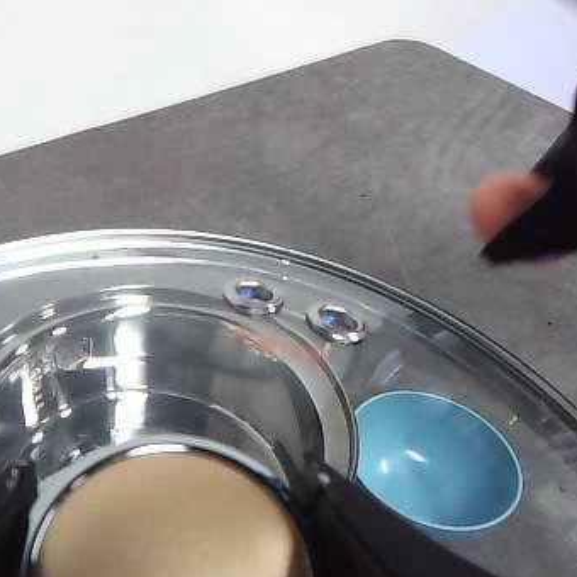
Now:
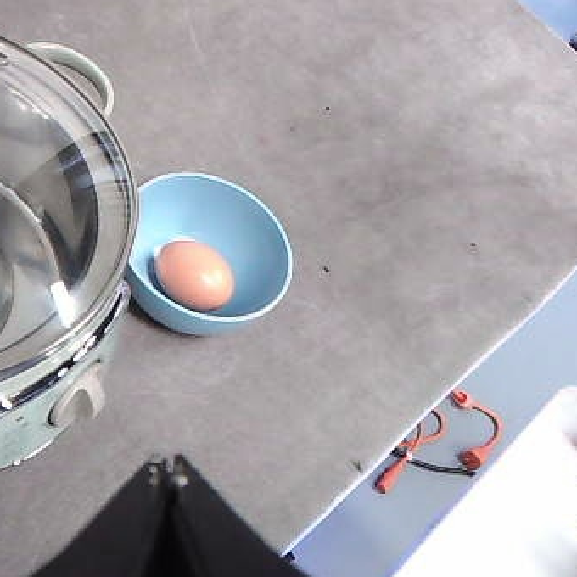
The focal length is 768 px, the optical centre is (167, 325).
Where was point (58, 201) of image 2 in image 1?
[288, 429]
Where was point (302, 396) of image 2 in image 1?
out of view
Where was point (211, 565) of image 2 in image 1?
on the gripper
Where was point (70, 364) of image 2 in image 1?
out of view
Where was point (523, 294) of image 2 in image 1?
out of view
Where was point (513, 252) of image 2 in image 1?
out of view
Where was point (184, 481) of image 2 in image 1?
on the gripper
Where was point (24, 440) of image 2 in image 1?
out of view
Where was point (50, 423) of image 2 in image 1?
out of view
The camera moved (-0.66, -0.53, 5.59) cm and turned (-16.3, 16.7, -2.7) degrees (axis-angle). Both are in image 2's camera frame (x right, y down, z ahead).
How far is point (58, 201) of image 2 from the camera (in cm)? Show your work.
Match in image 1: (288, 429)
Lens distortion: small
Corrected for the turn = (288, 429) rotated by (16.3, -16.7, 2.7) degrees = (61, 208)
Disparity in y = 208 − 201 = 7 px, too small to triangulate
Depth ≈ 43.7 cm
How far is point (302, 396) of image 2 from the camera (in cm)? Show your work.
Match in image 1: out of view, so can't triangulate
Depth ≈ 52.4 cm
